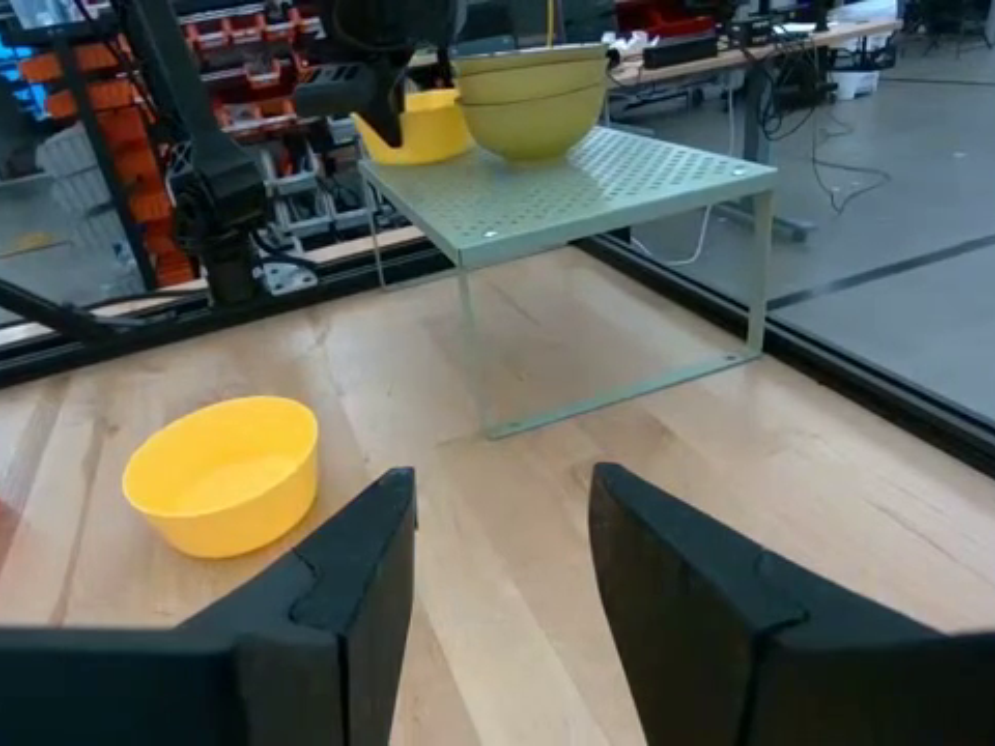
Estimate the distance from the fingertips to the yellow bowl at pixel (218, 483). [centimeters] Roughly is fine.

about 37 cm

